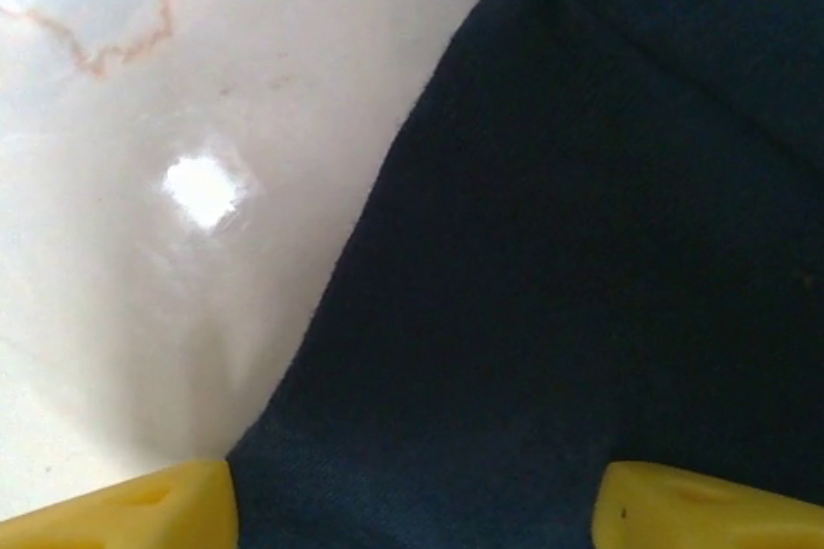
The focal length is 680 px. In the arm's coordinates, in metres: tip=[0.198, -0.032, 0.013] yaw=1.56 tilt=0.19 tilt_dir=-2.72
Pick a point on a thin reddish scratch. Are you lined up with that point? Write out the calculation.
Thin reddish scratch: at (126, 54)
Where the gripper would land: (421, 489)
Error right in the image ~ -0.036 m
Error up in the image ~ 0.059 m
Image right, in the arm's axes = (cos(yaw), sin(yaw)) = (cos(1.56), sin(1.56)) = (0.011, 1.000)
Image up, in the arm's axes = (-sin(yaw), cos(yaw)) = (-1.000, 0.011)
Move = error right * image right + error up * image up = -0.036 * (0.011, 1.000) + 0.059 * (-1.000, 0.011) = (-0.059, -0.035) m
Target = tip + move = (0.198, -0.032) + (-0.059, -0.035) = (0.139, -0.067) m
Length of the move = sqrt((-0.059)**2 + (-0.035)**2) = 0.069 m
Lined up (within 0.02 m)? 0.069 >= 0.02, so no
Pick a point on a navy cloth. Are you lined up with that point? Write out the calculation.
Navy cloth: at (660, 227)
Where the gripper would land: (421, 489)
Error right in the image ~ 0.029 m
Error up in the image ~ 0.038 m
Image right, in the arm's axes = (cos(yaw), sin(yaw)) = (cos(1.56), sin(1.56)) = (0.011, 1.000)
Image up, in the arm's axes = (-sin(yaw), cos(yaw)) = (-1.000, 0.011)
Move = error right * image right + error up * image up = 0.029 * (0.011, 1.000) + 0.038 * (-1.000, 0.011) = (-0.038, 0.029) m
Target = tip + move = (0.198, -0.032) + (-0.038, 0.029) = (0.160, -0.003) m
Length of the move = sqrt((-0.038)**2 + 0.029**2) = 0.048 m
Lined up (within 0.02 m)? 0.048 >= 0.02, so no
